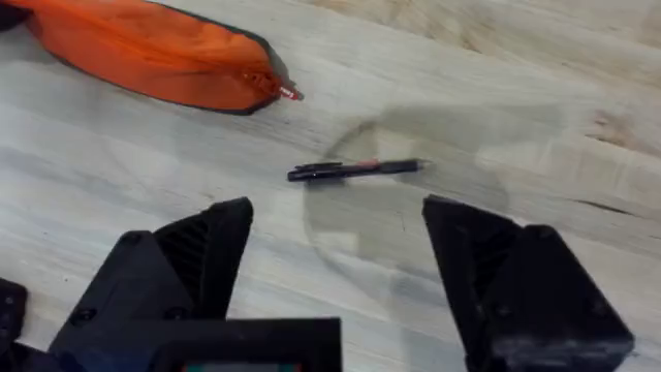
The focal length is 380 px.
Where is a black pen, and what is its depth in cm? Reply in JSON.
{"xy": [324, 171], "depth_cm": 36.9}
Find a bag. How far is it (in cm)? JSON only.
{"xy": [180, 58], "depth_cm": 29.2}
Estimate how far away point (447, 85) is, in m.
0.357
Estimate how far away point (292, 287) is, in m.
0.399
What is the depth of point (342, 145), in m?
0.374
